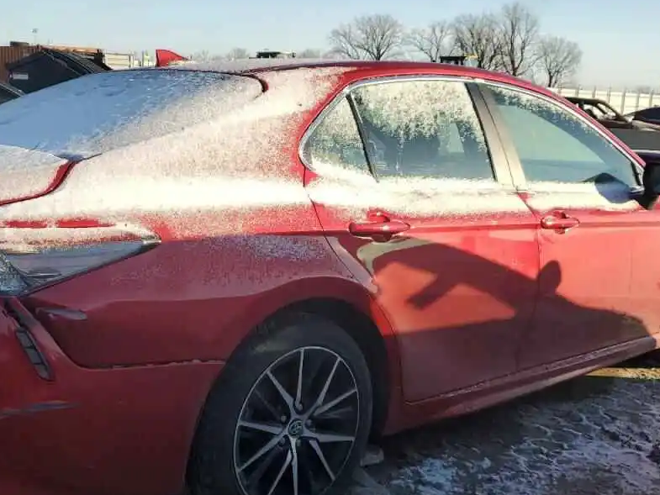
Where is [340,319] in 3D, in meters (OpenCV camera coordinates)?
(0.04, 0.24, 2.79)

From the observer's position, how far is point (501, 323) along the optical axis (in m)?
3.31

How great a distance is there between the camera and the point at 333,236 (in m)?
2.68

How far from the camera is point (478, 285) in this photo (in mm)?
3168

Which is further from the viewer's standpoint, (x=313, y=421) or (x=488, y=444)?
(x=488, y=444)

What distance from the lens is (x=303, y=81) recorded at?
2883 mm

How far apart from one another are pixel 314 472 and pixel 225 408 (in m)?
0.51

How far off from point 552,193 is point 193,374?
1901 millimetres

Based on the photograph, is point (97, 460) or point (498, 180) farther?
point (498, 180)

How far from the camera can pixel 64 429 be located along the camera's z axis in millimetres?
2143

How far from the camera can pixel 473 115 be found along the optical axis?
3407 mm

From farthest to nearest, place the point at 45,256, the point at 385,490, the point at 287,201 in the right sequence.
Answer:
the point at 385,490 → the point at 287,201 → the point at 45,256

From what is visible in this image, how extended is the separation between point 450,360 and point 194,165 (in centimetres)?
129

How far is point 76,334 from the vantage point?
2110 mm

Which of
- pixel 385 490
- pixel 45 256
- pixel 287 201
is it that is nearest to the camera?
pixel 45 256

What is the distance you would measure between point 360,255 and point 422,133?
678 millimetres

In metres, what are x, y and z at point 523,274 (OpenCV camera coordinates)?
(0.77, 0.11, 3.34)

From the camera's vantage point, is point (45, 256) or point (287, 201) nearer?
point (45, 256)

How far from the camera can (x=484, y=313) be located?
322 centimetres

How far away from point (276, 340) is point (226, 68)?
1125 mm

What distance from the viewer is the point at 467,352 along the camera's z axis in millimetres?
3196

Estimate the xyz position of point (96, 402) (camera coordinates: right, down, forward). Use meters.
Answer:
(-0.63, 0.41, 2.17)

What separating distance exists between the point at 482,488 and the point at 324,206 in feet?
4.19
